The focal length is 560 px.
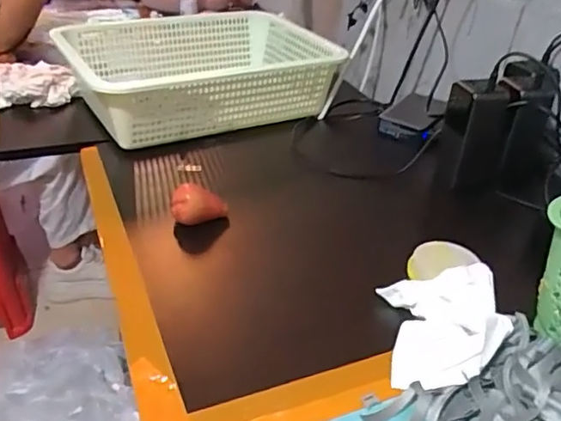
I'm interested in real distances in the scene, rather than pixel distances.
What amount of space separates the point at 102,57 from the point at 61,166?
43.1cm

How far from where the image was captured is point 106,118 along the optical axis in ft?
2.365

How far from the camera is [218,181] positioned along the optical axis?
2.319ft

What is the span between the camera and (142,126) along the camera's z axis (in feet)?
2.379

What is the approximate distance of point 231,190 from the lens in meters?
0.699

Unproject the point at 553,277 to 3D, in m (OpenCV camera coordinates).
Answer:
(0.223, 0.054, 0.455)

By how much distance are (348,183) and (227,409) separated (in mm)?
380

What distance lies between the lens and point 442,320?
0.489 meters

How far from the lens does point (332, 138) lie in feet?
2.736

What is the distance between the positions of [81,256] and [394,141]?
1012 mm

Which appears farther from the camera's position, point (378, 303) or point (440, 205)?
point (440, 205)

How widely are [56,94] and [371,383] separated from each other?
63.3 centimetres

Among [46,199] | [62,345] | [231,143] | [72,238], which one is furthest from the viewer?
[72,238]

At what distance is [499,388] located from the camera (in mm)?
421

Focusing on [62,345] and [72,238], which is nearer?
[62,345]

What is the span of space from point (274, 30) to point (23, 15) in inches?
22.18

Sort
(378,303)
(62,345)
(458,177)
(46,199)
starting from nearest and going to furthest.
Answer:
1. (378,303)
2. (458,177)
3. (62,345)
4. (46,199)

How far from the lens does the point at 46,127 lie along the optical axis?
84.1 cm

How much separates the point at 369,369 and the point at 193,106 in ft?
1.449

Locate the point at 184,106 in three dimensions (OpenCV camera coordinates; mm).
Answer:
(-129, -140, 749)

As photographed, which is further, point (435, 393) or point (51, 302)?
point (51, 302)

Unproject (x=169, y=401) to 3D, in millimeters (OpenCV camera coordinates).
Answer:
(-84, 145, 426)

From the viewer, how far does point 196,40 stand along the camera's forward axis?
922 millimetres
